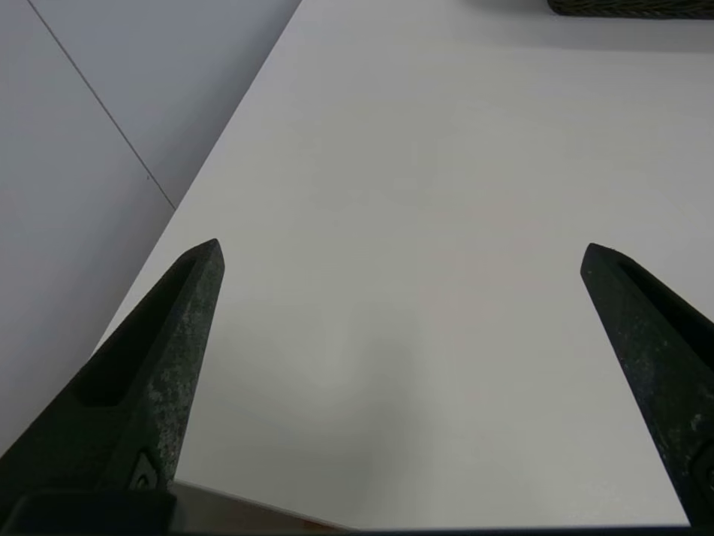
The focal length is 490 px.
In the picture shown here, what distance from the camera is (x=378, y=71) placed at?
1.411ft

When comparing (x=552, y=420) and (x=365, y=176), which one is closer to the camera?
(x=552, y=420)

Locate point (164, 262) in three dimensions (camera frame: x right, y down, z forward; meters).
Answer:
(-0.133, -0.004, 0.339)

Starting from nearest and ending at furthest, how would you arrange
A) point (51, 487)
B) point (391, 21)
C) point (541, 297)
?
point (51, 487) → point (541, 297) → point (391, 21)

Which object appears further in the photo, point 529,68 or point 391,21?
point 391,21

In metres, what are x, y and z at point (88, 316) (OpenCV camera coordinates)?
(-0.193, 0.035, 0.350)

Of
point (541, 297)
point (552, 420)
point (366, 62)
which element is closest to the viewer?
point (552, 420)

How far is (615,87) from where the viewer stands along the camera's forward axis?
14.58 inches

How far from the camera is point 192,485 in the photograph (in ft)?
0.821

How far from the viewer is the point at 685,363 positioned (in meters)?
0.082

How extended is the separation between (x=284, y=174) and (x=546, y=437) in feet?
0.836

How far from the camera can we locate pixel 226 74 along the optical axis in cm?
45.2

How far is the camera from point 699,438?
0.080 m

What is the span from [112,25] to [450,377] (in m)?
0.323

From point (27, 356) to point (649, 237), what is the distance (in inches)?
15.69

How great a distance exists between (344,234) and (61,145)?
191 millimetres

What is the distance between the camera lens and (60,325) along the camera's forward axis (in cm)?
33.1

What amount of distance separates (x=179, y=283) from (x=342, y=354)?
0.602 ft

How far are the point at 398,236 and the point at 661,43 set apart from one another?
0.288 metres

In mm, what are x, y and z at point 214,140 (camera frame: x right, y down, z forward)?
(-132, -117, 451)

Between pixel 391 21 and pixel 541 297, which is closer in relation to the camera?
pixel 541 297

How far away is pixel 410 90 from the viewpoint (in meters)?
0.406

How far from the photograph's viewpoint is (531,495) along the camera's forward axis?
222mm
